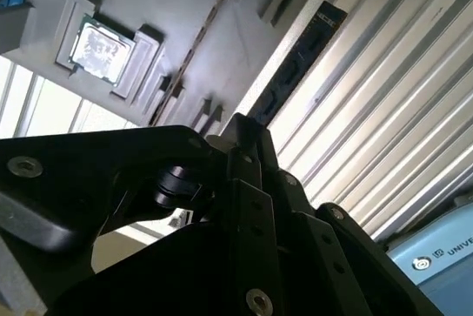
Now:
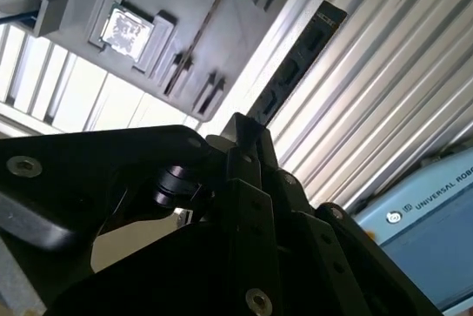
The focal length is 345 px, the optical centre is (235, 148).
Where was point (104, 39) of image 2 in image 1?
[75, 60]
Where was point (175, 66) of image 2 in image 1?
[162, 92]
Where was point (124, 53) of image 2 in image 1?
[100, 76]
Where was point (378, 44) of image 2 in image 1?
[409, 64]
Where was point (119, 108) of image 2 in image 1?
hidden
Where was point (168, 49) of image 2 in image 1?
[153, 70]
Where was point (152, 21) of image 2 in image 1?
[133, 38]
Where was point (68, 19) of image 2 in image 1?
[30, 35]
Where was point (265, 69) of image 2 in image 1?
hidden
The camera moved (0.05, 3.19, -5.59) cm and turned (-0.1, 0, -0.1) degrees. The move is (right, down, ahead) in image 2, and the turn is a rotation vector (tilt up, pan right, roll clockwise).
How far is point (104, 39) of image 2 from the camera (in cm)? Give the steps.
Same point in image 1: (75, 60)
Lens distortion: small
Corrected for the turn = (75, 60) rotated by (0.1, 0, 0.1) degrees = (75, 59)
Shift in x = 75 - 104 = -29 px
Pixels from centre = 75 - 235 = -160 px
Depth = (focal length * move right - pixels from centre * move ahead) / shift = (345 * 0.05 - (-160) * (-5.59)) / (-29) = (17.25 - 894.4) / (-29) = -877.15 / (-29) = 30.2 cm
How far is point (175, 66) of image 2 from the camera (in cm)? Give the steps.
Same point in image 1: (162, 92)
Lens distortion: small
Corrected for the turn = (162, 92) rotated by (0.1, 0, 0.1) degrees = (162, 91)
Shift in y = 91 - 66 = 25 px
Pixels from centre = 91 - 148 = -57 px
Depth = (focal length * move down - pixels from centre * move ahead) / shift = (345 * 3.19 - (-57) * (-5.59)) / 25 = (1100.55 - 318.63) / 25 = 781.92 / 25 = 31.3 cm
